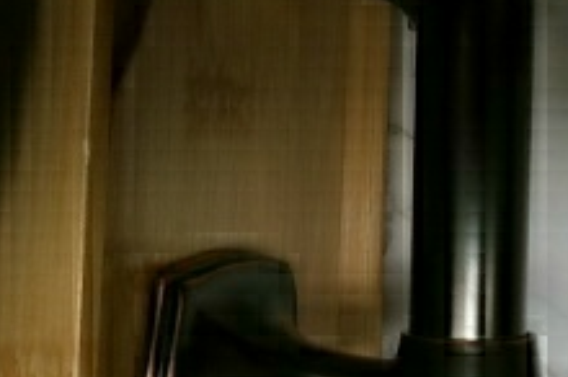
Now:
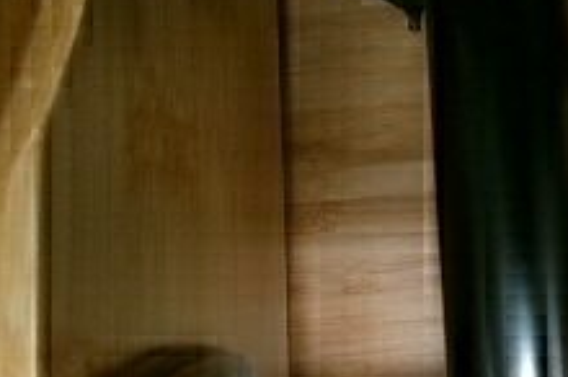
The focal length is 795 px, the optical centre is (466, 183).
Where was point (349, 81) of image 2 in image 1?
out of view
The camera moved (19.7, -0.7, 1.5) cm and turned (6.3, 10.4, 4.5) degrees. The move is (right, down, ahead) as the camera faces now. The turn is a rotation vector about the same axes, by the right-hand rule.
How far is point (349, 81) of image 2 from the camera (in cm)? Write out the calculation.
Same point in image 1: out of view, so can't triangulate
Depth ~ 18.7 cm
